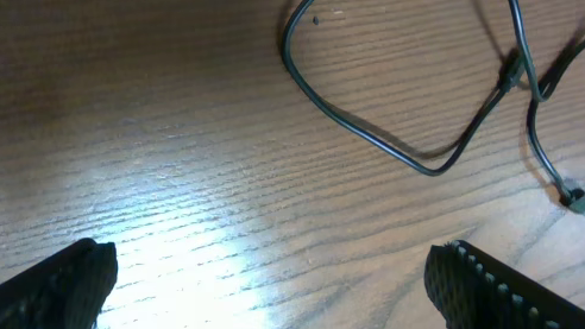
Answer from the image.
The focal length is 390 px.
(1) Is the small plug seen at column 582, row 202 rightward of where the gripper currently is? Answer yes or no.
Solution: Yes
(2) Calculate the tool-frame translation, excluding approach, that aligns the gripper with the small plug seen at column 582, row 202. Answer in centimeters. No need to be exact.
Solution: right by 20; down by 8
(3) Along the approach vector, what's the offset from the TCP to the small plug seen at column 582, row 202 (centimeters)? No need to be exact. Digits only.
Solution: 13
